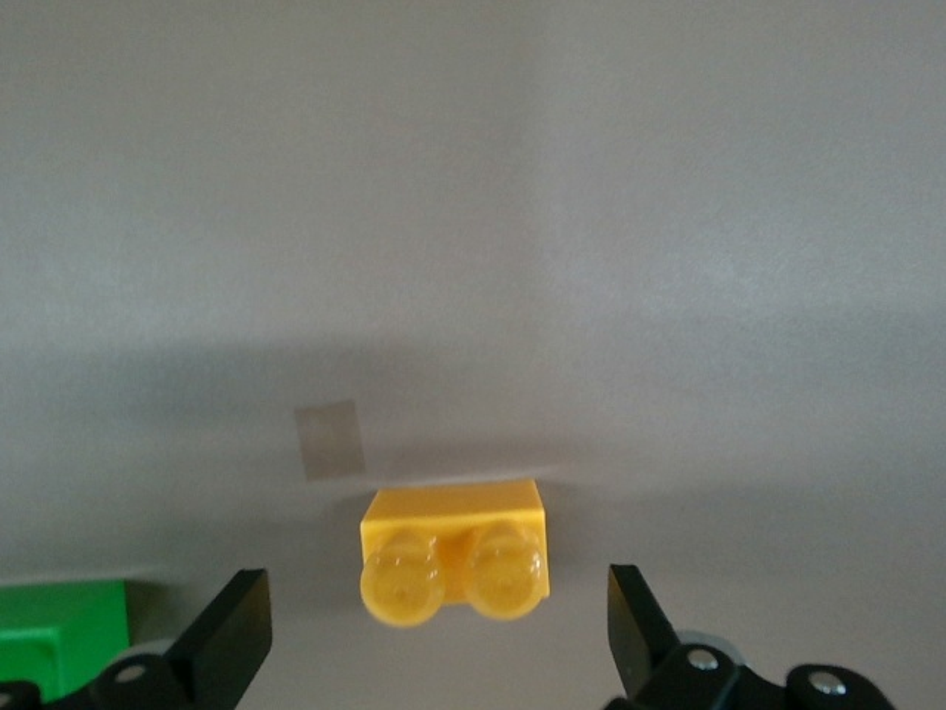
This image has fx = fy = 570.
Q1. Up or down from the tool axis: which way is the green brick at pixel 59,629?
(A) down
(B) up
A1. A

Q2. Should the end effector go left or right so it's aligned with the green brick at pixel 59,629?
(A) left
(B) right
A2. A

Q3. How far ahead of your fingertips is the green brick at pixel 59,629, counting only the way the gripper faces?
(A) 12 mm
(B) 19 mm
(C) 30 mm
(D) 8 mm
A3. C

